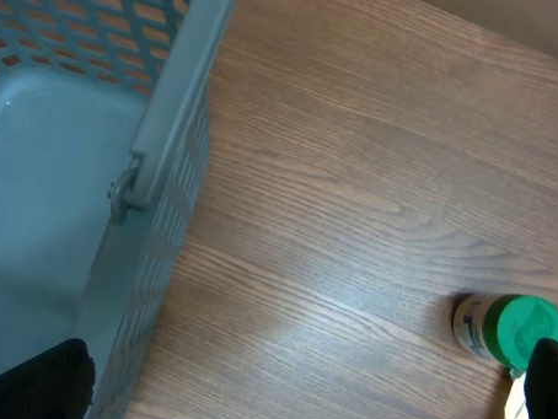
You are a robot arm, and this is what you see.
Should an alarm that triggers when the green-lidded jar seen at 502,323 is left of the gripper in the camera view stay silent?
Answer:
yes
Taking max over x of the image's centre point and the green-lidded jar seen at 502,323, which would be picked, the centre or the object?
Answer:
the object
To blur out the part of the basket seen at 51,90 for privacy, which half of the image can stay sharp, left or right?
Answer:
right
